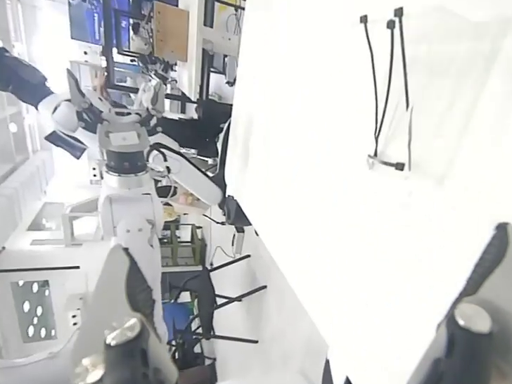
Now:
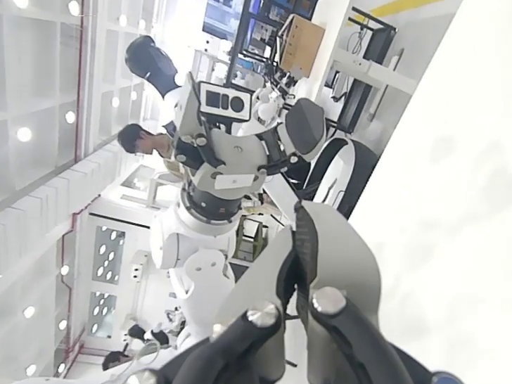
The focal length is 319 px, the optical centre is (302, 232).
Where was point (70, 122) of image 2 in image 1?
out of view
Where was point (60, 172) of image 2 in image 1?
out of view
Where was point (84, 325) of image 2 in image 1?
out of view
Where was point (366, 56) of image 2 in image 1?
hidden
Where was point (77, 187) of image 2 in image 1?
out of view
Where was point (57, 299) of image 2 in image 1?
out of view
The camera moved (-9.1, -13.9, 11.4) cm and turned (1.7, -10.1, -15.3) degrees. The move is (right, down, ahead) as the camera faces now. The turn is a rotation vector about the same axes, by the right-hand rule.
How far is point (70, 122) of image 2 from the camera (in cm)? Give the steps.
Same point in image 1: out of view, so can't triangulate
Depth ≈ 488.3 cm
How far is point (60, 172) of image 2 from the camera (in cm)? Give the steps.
Same point in image 1: out of view, so can't triangulate
Depth ≈ 482.8 cm
